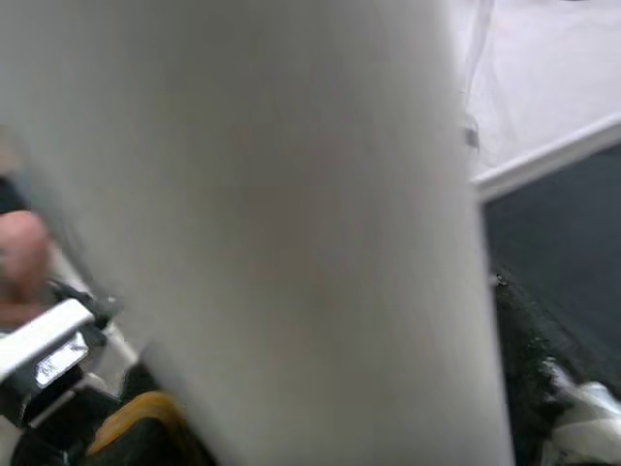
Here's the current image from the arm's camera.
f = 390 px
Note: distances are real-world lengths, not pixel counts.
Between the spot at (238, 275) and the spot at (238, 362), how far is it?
Just about 0.6 in.

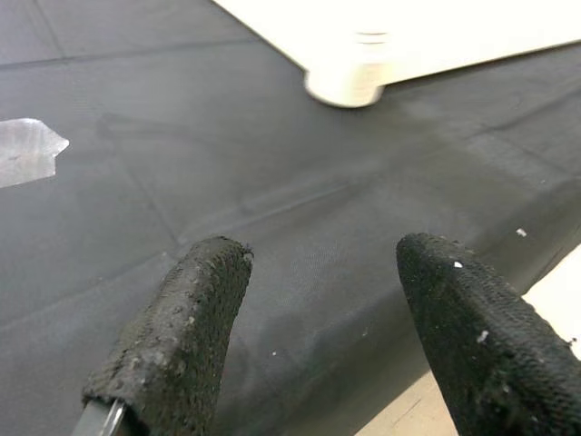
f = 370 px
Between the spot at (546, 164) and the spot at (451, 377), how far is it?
Just about 10.7 in.

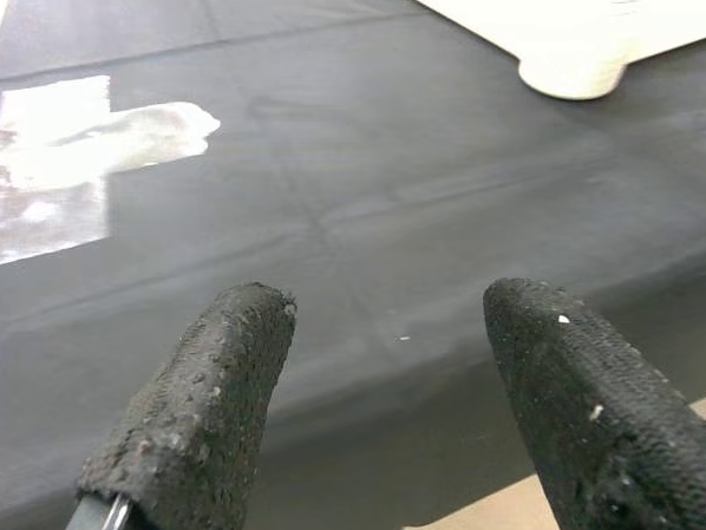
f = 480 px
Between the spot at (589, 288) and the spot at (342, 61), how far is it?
Just about 8.4 in.

